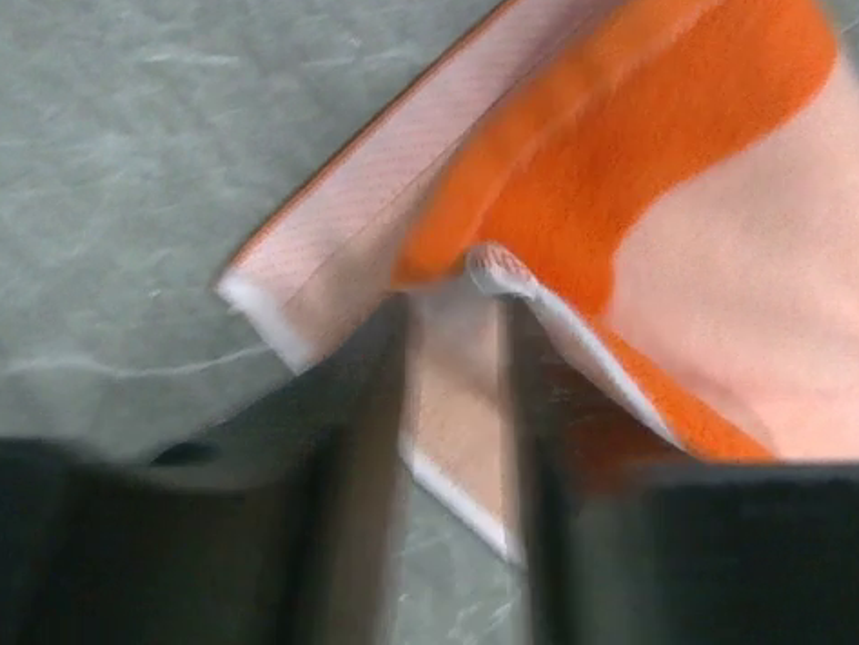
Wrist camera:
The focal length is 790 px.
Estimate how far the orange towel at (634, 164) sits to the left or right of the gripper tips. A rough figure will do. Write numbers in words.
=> Right four centimetres
